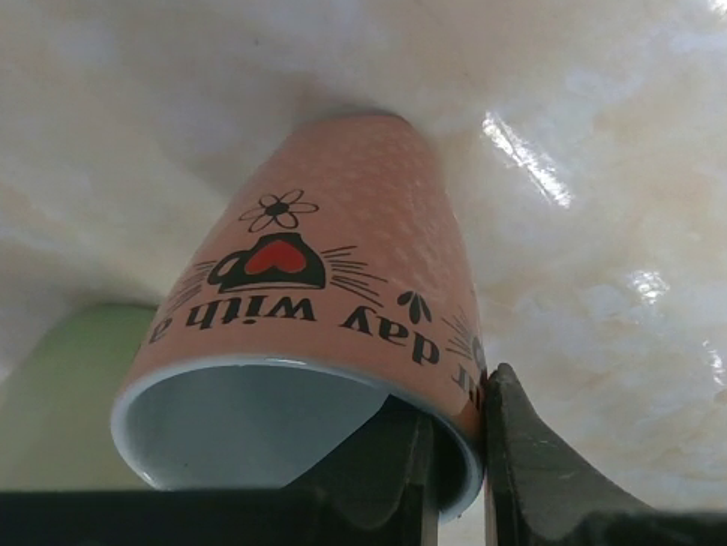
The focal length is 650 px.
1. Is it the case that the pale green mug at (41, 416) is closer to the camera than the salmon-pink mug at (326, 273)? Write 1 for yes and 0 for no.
0
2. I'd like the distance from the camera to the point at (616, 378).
approximately 22.8 cm
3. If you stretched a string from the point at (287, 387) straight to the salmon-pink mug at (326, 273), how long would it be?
approximately 5.6 cm
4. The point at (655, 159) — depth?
approximately 16.4 cm
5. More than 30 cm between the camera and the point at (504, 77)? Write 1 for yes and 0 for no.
0
